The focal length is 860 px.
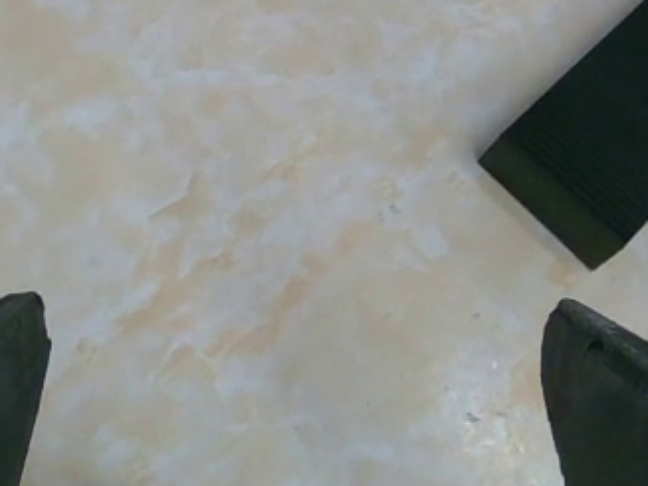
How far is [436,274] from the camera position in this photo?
35.0 cm

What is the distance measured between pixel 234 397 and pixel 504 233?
5.16 inches

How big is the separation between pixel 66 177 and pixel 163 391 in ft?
0.309

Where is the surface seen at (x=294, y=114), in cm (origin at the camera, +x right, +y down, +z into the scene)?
(-1.3, -5.5, 36.4)

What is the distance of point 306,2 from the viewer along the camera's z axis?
383 mm

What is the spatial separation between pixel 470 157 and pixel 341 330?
0.316ft

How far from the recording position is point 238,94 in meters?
0.362

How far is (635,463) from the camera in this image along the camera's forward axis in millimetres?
111

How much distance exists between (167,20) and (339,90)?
8.1 centimetres

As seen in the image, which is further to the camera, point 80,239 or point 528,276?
point 528,276

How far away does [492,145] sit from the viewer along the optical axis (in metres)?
0.353

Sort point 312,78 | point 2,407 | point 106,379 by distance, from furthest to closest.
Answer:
point 312,78
point 106,379
point 2,407

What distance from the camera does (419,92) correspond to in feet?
1.237

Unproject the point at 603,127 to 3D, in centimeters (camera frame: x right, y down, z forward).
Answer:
(11.4, -4.7, 35.4)

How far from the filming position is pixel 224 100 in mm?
360

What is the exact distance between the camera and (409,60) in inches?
15.02

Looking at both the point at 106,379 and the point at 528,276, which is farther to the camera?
the point at 528,276

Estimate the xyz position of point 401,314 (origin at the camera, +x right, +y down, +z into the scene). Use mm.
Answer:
(30, 28, 342)

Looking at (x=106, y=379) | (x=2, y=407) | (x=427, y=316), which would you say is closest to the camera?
(x=2, y=407)

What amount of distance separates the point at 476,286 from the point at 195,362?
117mm

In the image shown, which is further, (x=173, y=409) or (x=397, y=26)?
(x=397, y=26)

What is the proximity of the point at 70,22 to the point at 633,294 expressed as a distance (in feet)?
0.866

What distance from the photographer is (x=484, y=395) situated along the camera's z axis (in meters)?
0.337
